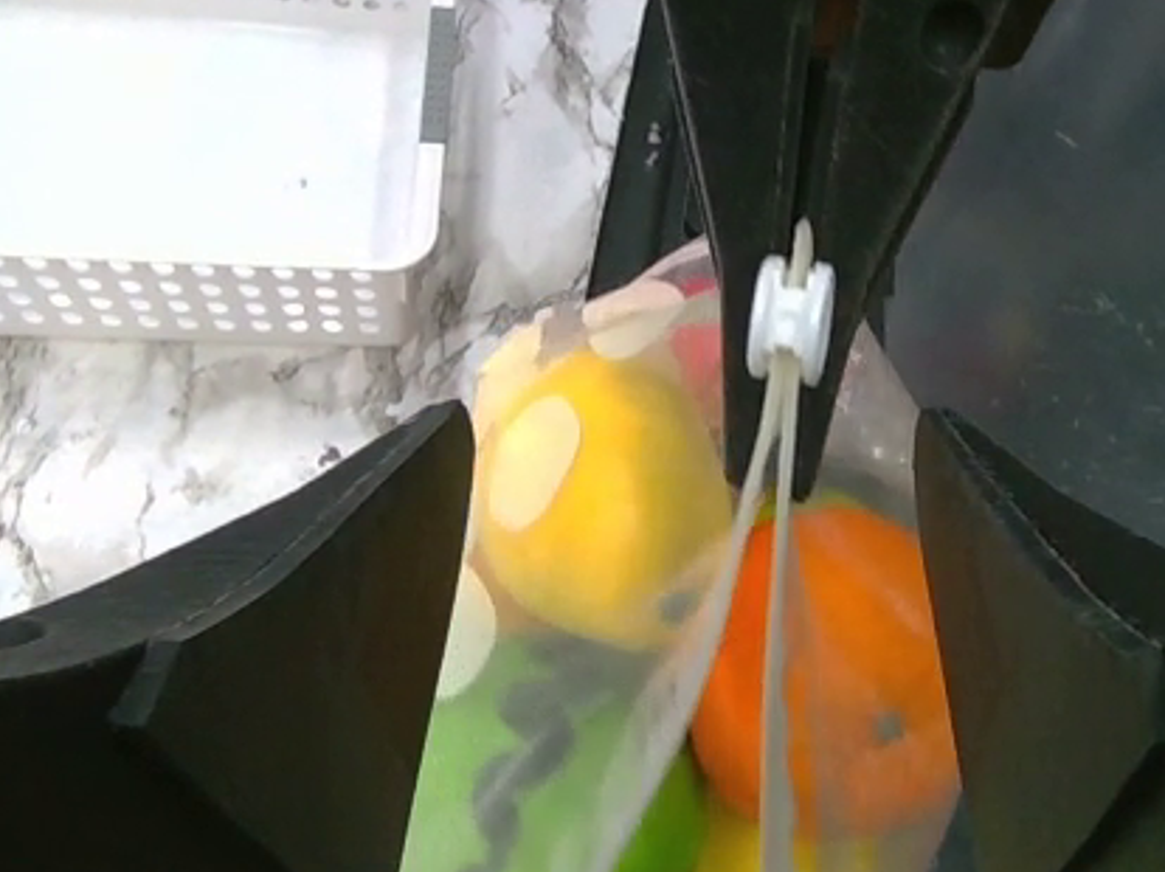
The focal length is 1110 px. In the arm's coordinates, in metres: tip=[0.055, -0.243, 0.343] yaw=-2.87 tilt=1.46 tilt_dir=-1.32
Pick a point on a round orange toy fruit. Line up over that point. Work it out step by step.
Round orange toy fruit: pixel (873, 755)
Spot straight below the gripper: (620, 616)
Gap right in the picture ≈ 0.057 m
Gap up in the picture ≈ -0.020 m
Picture right, in the arm's axes = (cos(yaw), sin(yaw)) = (cos(-2.87), sin(-2.87)) = (-0.963, -0.268)
Picture up, in the arm's axes = (-sin(yaw), cos(yaw)) = (0.268, -0.963)
Move = gap right · picture right + gap up · picture up = 0.057 · (-0.963, -0.268) + (-0.020) · (0.268, -0.963) = (-0.060, 0.004) m
Target = tip + move = (0.055, -0.243) + (-0.060, 0.004) = (-0.005, -0.239) m
Distance to move = √((-0.060)² + 0.004²) = 0.060 m
Lined up already (within 0.02 m)? 0.060 ≥ 0.02, so no
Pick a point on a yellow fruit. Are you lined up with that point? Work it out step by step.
Yellow fruit: pixel (603, 496)
Spot straight below the gripper: (620, 616)
Gap right in the picture ≈ -0.006 m
Gap up in the picture ≈ 0.020 m
Picture right, in the arm's axes = (cos(yaw), sin(yaw)) = (cos(-2.87), sin(-2.87)) = (-0.963, -0.268)
Picture up, in the arm's axes = (-sin(yaw), cos(yaw)) = (0.268, -0.963)
Move = gap right · picture right + gap up · picture up = -0.006 · (-0.963, -0.268) + 0.020 · (0.268, -0.963) = (0.011, -0.018) m
Target = tip + move = (0.055, -0.243) + (0.011, -0.018) = (0.066, -0.261) m
Distance to move = √(0.011² + (-0.018)²) = 0.021 m
Lined up (within 0.02 m)? 0.021 ≥ 0.02, so no
